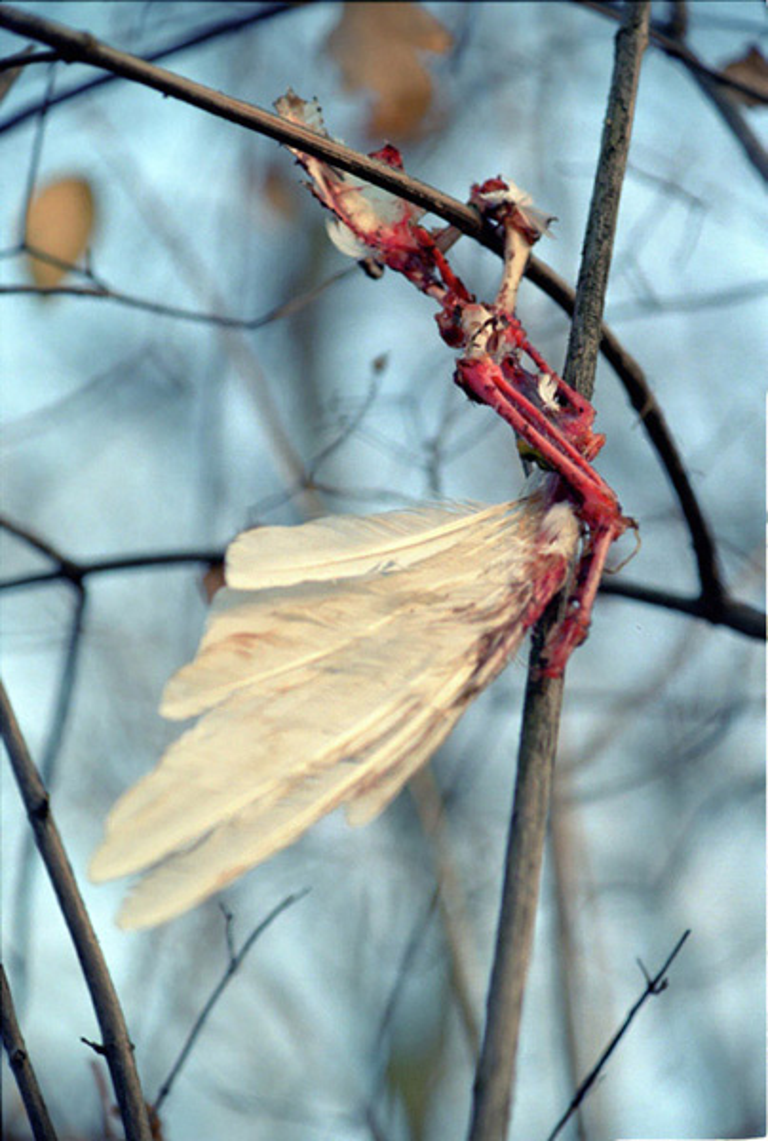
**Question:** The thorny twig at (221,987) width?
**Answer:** 0.3 centimetres

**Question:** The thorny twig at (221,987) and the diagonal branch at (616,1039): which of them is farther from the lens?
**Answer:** the thorny twig

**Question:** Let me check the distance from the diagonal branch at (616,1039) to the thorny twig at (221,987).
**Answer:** 14.8 centimetres

